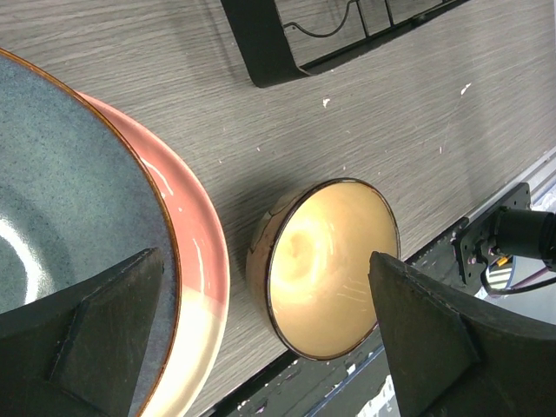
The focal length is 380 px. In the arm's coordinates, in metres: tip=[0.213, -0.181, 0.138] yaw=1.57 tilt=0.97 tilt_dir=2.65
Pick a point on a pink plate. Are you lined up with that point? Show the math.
Pink plate: at (201, 238)
Where the gripper would land if lowered vertically: (191, 236)
Error right in the image ≈ 0.006 m
Error up in the image ≈ -0.001 m
Image right, in the arm's axes = (cos(yaw), sin(yaw)) = (cos(1.57), sin(1.57)) = (0.001, 1.000)
Image up, in the arm's axes = (-sin(yaw), cos(yaw)) = (-1.000, 0.001)
Move = error right × image right + error up × image up = 0.006 × (0.001, 1.000) + (-0.001) × (-1.000, 0.001) = (0.001, 0.006) m
New position = tip + move = (0.213, -0.181) + (0.001, 0.006) = (0.214, -0.175) m
Length of the move = √(0.001² + 0.006²) = 0.006 m
Lined up (within 0.02 m)? 0.006 < 0.02, so yes
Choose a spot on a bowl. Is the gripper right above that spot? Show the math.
Bowl: at (328, 223)
Where the gripper would land if lowered vertically: (191, 236)
Error right in the image ≈ 0.129 m
Error up in the image ≈ -0.002 m
Image right, in the arm's axes = (cos(yaw), sin(yaw)) = (cos(1.57), sin(1.57)) = (0.001, 1.000)
Image up, in the arm's axes = (-sin(yaw), cos(yaw)) = (-1.000, 0.001)
Move = error right × image right + error up × image up = 0.129 × (0.001, 1.000) + (-0.002) × (-1.000, 0.001) = (0.002, 0.129) m
New position = tip + move = (0.213, -0.181) + (0.002, 0.129) = (0.215, -0.052) m
Length of the move = √(0.002² + 0.129²) = 0.129 m
Lined up (within 0.02 m)? 0.129 ≥ 0.02, so no
